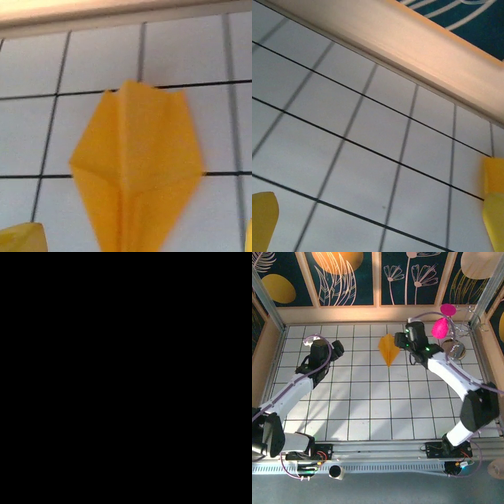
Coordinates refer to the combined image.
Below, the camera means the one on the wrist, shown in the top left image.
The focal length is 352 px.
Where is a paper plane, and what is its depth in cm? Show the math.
Pixel: (135, 169)
Opposite edges: (70, 159), (178, 216)
Apparent span = sqrt((178 - 70)^2 + (216 - 159)^2) = 122 px
Actual span: about 11.5 cm
Distance from the camera = focal length * actual span / apparent span = 352 * 11.5 / 122 = 33.2 cm
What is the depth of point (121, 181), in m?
0.321
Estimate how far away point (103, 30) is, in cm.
44.9
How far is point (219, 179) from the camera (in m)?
0.323
